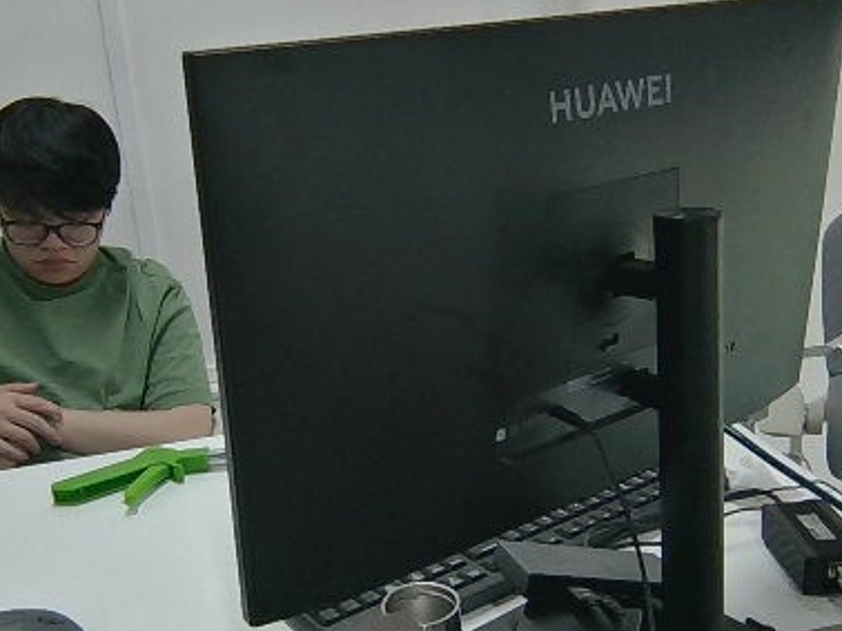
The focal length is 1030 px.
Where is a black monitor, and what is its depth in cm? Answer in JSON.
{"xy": [426, 199], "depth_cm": 55.8}
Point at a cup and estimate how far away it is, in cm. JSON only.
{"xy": [431, 603], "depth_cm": 75.7}
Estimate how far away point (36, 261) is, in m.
1.49
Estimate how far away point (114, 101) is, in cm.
220.8
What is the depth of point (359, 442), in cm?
58.3
